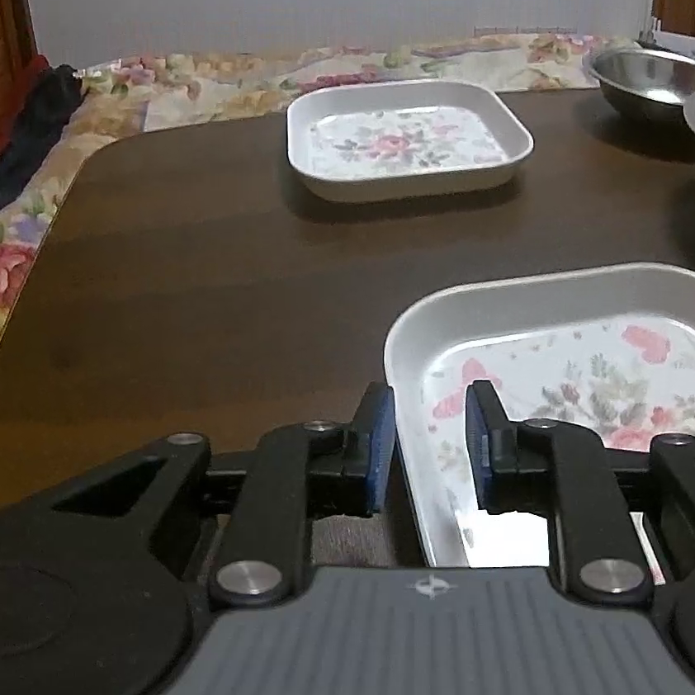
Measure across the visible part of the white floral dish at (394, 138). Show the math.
True size ~ 14.9 cm
Edge pixels: (288, 149), (526, 129)
Size in pixels = sqrt((526 - 288)**2 + (149 - 129)**2) = 239 px
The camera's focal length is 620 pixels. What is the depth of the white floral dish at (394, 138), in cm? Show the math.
Depth = focal length * true size / size in pixels = 620 * 14.9 / 239 = 38.7 cm
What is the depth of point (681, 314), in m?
0.235
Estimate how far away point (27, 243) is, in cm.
66.5
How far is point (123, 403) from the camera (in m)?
0.213
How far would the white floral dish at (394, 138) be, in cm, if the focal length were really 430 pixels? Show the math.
Depth = focal length * true size / size in pixels = 430 * 14.9 / 239 = 26.8 cm
